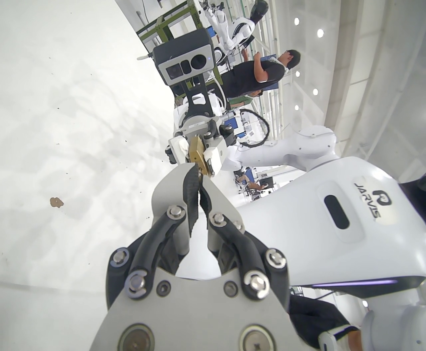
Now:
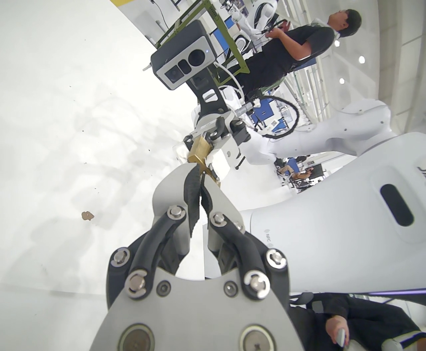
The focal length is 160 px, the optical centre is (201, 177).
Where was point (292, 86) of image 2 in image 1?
[256, 105]
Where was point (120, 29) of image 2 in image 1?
[107, 11]
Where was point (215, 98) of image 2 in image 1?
[203, 102]
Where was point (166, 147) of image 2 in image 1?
[142, 140]
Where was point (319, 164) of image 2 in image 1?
[271, 177]
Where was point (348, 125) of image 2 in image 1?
[302, 145]
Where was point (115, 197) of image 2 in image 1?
[88, 186]
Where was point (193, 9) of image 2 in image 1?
[178, 10]
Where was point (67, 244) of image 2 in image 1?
[32, 232]
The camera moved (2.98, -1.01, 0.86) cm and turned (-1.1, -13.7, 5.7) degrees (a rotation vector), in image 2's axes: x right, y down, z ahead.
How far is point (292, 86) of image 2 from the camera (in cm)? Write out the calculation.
In image 1: (256, 105)
Lens distortion: small
With the camera's turn undone = (256, 105) rotated by (1.1, 13.7, -5.7) degrees = (295, 85)
Shift in x = 295 - 292 = 3 px, too small to triangulate
Depth by eye ≈ 484.5 cm
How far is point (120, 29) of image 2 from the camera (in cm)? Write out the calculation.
In image 1: (107, 11)
Lens distortion: too large to triangulate
Depth by eye ≈ 38.9 cm
